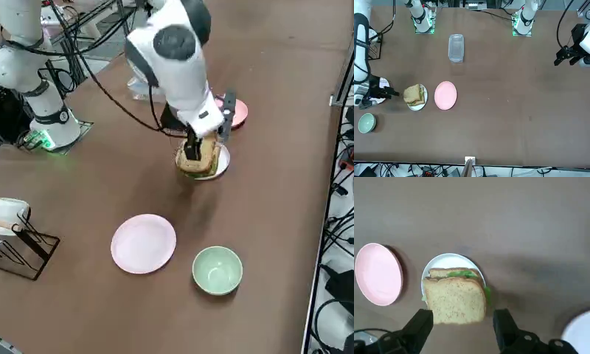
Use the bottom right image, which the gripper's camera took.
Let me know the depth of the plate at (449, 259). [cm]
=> The depth is 36.6 centimetres.
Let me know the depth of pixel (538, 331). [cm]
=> The depth is 32.2 centimetres.
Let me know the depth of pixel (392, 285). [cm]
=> The depth is 45.2 centimetres.
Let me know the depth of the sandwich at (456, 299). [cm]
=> The depth is 31.3 centimetres.
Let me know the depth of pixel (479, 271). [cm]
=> The depth is 33.5 centimetres.
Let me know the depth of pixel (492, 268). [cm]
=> The depth is 33.9 centimetres.
